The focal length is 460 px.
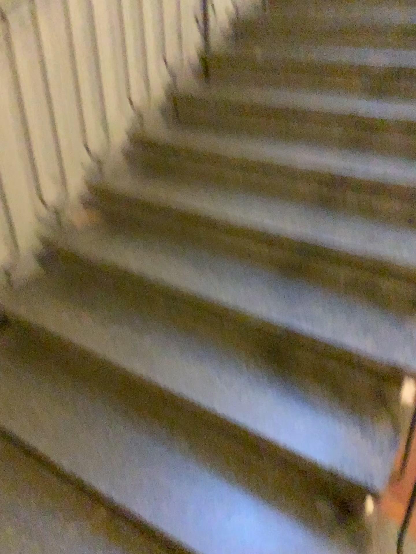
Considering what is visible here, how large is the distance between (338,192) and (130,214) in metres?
0.94

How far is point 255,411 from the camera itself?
1.36m

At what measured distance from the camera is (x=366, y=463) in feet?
3.91

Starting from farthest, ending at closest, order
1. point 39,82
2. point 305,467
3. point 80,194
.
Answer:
point 80,194
point 39,82
point 305,467

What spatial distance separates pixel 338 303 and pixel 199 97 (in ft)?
5.11

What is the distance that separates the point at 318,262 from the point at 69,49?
1.53m

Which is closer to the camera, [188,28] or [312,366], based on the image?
[312,366]

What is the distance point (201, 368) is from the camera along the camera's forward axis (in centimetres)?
151

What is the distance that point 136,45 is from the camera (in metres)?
2.47

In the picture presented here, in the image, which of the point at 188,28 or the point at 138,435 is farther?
the point at 188,28

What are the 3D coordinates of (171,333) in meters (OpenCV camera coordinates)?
(-0.13, 0.23, 1.68)

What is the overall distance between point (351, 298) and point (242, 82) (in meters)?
1.49

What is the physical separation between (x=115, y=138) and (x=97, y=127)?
0.43ft

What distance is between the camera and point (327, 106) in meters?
2.08

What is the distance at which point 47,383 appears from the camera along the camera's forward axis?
1.71m

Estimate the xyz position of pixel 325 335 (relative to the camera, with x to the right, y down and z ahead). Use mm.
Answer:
(360, 197, 1418)

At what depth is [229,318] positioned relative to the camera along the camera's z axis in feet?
5.46

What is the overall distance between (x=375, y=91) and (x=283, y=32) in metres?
0.84

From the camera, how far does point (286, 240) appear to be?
173cm

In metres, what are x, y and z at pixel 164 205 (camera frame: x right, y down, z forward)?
(-0.18, -0.29, 2.02)

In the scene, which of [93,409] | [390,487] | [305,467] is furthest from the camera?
[93,409]

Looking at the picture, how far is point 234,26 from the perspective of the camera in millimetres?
2832

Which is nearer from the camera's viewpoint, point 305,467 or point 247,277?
point 305,467
